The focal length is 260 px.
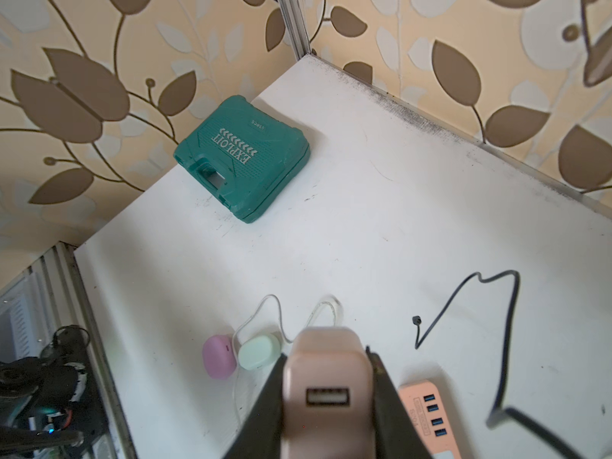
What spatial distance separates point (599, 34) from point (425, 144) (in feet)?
0.791

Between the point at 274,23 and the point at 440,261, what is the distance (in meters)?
0.637

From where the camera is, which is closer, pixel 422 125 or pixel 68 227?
pixel 422 125

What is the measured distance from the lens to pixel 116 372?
465mm

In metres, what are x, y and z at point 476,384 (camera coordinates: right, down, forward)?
(0.214, 0.181, 0.309)

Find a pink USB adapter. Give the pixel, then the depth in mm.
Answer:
(326, 382), 70 mm

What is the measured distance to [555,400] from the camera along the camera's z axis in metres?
0.282

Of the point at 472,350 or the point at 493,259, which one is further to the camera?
the point at 493,259

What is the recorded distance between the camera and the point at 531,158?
390 millimetres

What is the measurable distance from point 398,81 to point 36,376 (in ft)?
2.435

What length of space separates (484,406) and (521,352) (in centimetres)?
8.0

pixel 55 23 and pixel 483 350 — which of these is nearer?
pixel 483 350

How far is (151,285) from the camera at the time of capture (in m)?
0.515

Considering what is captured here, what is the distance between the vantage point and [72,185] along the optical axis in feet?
1.844

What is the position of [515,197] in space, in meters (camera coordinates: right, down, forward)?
(0.333, -0.047, 0.384)

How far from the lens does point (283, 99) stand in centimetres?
62.6

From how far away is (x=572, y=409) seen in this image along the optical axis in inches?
10.80

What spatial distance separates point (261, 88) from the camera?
2.307 ft
